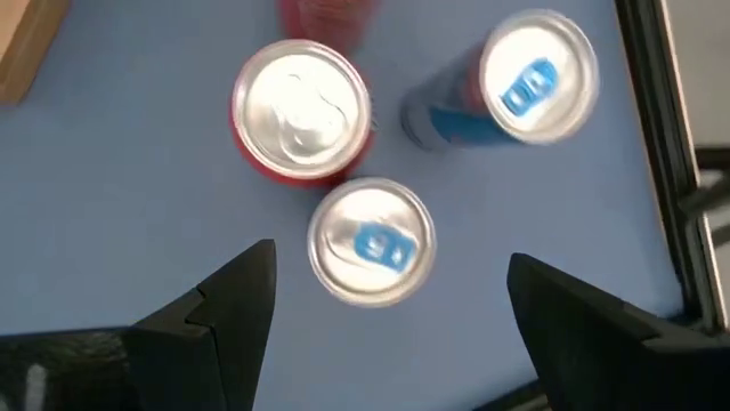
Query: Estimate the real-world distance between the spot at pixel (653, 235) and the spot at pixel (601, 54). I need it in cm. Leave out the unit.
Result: 16
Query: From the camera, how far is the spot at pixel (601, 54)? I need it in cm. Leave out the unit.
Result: 29
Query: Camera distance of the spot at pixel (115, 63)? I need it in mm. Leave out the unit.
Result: 240
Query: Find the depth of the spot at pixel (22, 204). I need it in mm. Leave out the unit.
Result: 236
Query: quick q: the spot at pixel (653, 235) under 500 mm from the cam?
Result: yes
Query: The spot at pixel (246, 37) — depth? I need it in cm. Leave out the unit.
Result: 25
